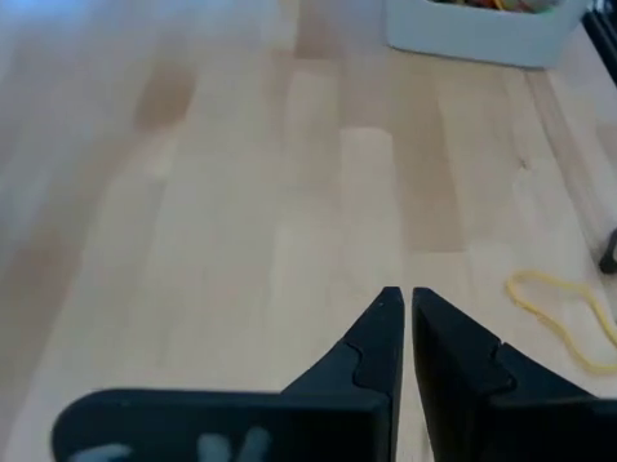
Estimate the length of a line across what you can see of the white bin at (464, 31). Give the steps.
Physical size ≈ 17.5 cm
Opposite edges: (386, 32), (569, 32)
Size in the image = 569 − 386 = 183 px
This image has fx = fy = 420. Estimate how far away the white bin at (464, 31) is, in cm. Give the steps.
Distance = focal length × physical size / size in the image = 420 × 17.5 / 183 = 40.2 cm
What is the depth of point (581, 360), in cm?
26.8
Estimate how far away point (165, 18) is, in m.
0.465
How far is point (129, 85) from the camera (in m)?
0.401
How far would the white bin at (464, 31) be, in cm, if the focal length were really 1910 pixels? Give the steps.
Distance = focal length × physical size / size in the image = 1910 × 17.5 / 183 = 182.7 cm
